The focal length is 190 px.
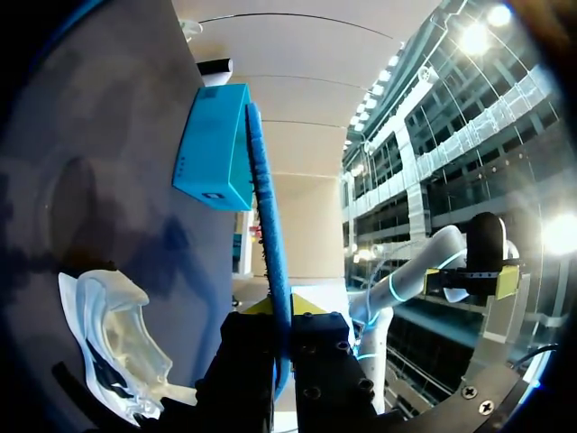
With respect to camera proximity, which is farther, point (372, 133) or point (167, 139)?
point (372, 133)

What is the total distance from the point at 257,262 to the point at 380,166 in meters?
5.537

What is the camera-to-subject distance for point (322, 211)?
2619 mm

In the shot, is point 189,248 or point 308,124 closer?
point 189,248

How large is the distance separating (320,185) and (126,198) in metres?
2.671

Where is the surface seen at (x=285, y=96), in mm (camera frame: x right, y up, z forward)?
(-19, 1377, 1804)

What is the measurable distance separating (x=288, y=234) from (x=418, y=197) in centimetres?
367.4

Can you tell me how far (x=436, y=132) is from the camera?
3.516 metres

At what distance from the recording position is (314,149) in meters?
2.495

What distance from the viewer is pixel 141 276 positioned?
262 mm

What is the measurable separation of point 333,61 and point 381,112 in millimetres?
5340

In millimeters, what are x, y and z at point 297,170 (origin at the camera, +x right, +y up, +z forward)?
(161, 747, 2741)

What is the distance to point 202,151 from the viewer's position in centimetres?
37.9

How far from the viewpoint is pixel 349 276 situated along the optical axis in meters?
6.686

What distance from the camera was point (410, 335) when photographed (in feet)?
13.498

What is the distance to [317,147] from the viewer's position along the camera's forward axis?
8.129 feet

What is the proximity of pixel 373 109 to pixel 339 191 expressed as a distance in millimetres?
4642

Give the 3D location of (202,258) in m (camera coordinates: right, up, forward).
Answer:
(-0.279, -0.124, 0.578)

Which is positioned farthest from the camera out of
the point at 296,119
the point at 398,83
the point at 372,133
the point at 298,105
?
the point at 372,133

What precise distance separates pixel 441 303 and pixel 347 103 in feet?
16.263

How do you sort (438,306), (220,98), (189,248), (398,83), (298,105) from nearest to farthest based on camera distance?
(220,98)
(189,248)
(298,105)
(438,306)
(398,83)

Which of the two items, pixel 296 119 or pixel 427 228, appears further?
pixel 427 228

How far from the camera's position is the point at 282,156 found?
2.605 m
